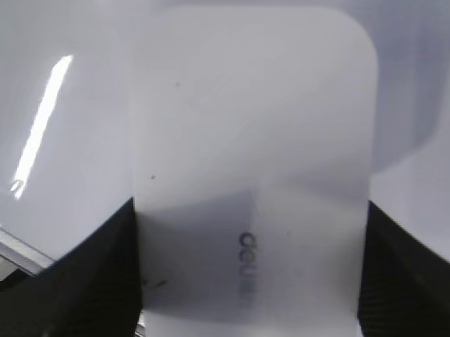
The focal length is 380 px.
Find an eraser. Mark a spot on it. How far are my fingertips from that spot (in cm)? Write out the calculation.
Where the fingertips would meet: pixel (247, 220), depth ≈ 12.1 cm
Eraser: pixel (250, 177), depth ≈ 9.5 cm
Ahead = object depth − fingertip depth = 9.5 − 12.1 = -2.6 cm
Right of the fingertips ≈ 0.1 cm
Down from the fingertips ≈ -1.6 cm
Straight-line distance = √(ahead² + right² + down²) = √((-2.6)² + 0.1² + (-1.6)²) = 3.1 cm
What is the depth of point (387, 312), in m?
0.088
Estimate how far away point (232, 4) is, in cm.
18.0
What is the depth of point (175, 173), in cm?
9.6
